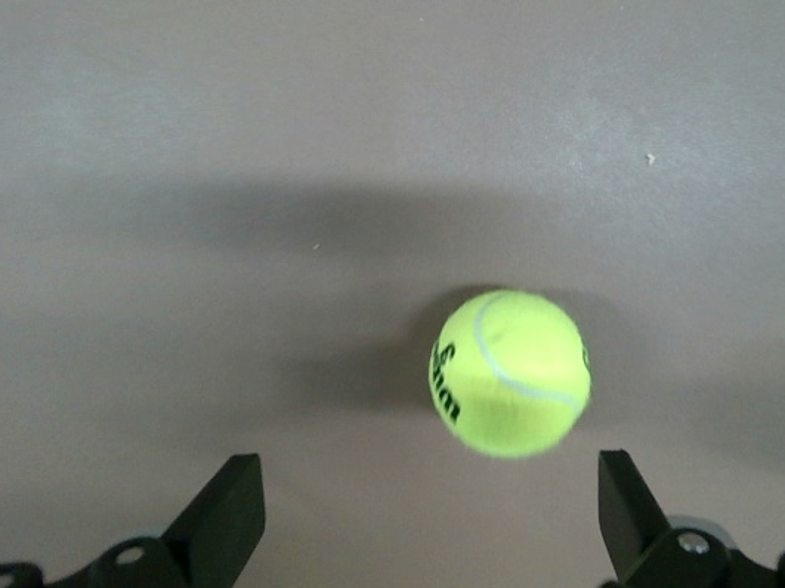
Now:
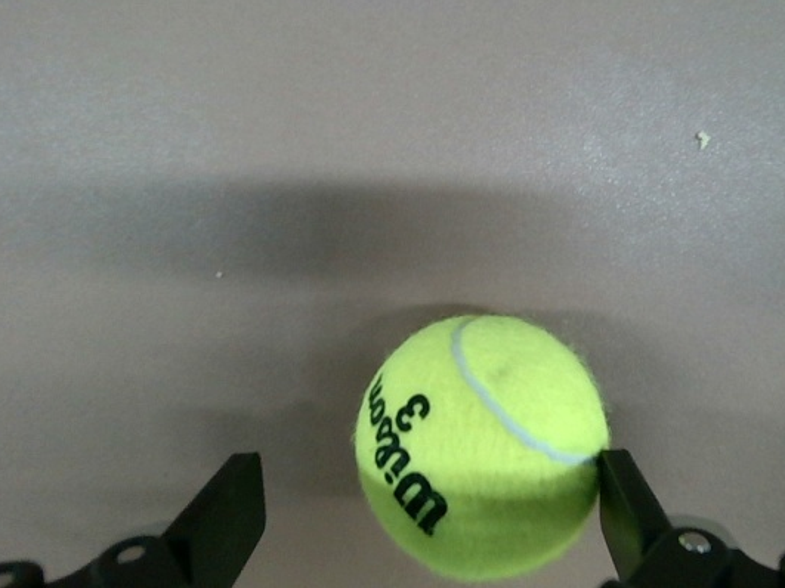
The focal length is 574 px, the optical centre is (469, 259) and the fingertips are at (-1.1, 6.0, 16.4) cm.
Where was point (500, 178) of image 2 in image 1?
[512, 182]
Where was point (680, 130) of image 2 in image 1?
[635, 151]
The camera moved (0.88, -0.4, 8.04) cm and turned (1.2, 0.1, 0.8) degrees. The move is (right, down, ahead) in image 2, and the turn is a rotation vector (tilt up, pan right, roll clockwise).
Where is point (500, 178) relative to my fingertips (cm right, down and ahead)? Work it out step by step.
Match in image 1: (512, 182)
Lens distortion: small
With the camera's turn undone = (512, 182) rotated by (-1.2, -0.1, -0.8) degrees = (510, 194)
Parallax in y = 194 - 178 = 16 px
Pixels from centre = 194 - 259 = -65 px
Depth = (focal length * move down - pixels from centre * move ahead) / parallax = (574 * (-0.4) - (-65) * 8.04) / 16 = (-229.6 - (-522.6)) / 16 = 293 / 16 = 18.3 cm
Right of the camera = (x - centre x) * depth / focal length = (500 - 469) * 18.3 / 574 = 1.0 cm
Down from the camera = (y - centre y) * depth / focal length = (178 - 259) * 18.3 / 574 = -2.6 cm
Offset = (right, down, depth) - fingertips = (1.0, -2.6, 18.3) - (-1.1, 6.0, 16.4) = (2.1, -8.6, 1.9) cm
Would the fingertips close on that exact spot? no
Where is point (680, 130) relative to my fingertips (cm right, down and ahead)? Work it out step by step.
Match in image 1: (635, 151)
Lens distortion: small
With the camera's turn undone = (635, 151) rotated by (-1.2, -0.1, -0.8) degrees = (632, 161)
Parallax in x = 632 - 680 = -48 px
Pixels from centre = 632 - 469 = 163 px
Depth = (focal length * move right - pixels from centre * move ahead) / parallax = (574 * 0.88 - 163 * 8.04) / (-48) = (505.12 - 1310.52) / (-48) = -805.4 / (-48) = 16.8 cm
Right of the camera = (x - centre x) * depth / focal length = (680 - 469) * 16.8 / 574 = 6.2 cm
Down from the camera = (y - centre y) * depth / focal length = (130 - 259) * 16.8 / 574 = -3.8 cm
Offset = (right, down, depth) - fingertips = (6.2, -3.8, 16.8) - (-1.1, 6.0, 16.4) = (7.3, -9.8, 0.4) cm
Would the fingertips close on that exact spot? no
